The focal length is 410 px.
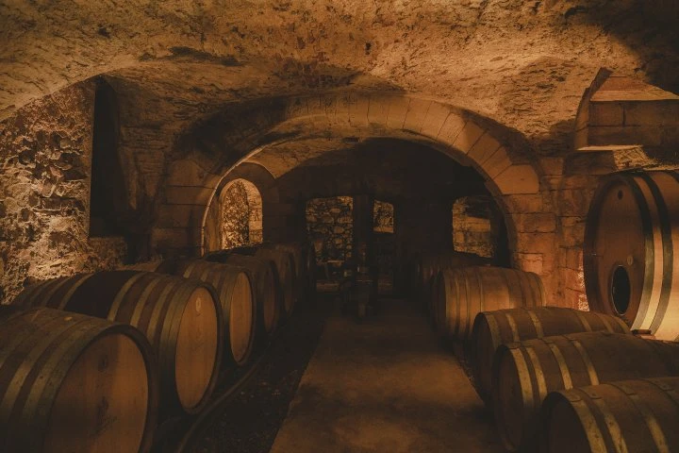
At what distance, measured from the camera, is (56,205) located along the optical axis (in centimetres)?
386

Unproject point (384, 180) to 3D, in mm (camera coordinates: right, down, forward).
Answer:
(958, -978, 8672)

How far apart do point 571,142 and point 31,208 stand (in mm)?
5505

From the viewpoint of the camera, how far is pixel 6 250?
3.26 metres

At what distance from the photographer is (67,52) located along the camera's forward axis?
109 inches

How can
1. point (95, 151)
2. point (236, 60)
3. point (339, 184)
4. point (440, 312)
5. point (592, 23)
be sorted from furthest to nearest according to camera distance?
point (339, 184), point (95, 151), point (440, 312), point (236, 60), point (592, 23)

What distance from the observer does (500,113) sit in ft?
15.1

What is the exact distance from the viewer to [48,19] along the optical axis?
8.09 feet

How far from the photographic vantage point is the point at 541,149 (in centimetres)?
483

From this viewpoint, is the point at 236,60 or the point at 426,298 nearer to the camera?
the point at 236,60

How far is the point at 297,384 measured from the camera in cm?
360

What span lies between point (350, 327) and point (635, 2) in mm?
4475

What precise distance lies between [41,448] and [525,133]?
498 cm

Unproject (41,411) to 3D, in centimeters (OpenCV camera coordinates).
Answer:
(-97, 60, 132)

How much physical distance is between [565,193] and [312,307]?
13.6 ft

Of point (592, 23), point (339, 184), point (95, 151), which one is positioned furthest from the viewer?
point (339, 184)

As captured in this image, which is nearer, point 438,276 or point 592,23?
point 592,23

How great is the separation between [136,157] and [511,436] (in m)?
4.95

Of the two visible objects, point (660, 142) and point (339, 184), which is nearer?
point (660, 142)

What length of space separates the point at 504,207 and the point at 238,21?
404 cm

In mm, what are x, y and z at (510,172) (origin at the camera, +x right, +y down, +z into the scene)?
(2202, -698, 5219)

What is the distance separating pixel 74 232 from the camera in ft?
13.6

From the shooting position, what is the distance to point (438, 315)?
13.9 feet
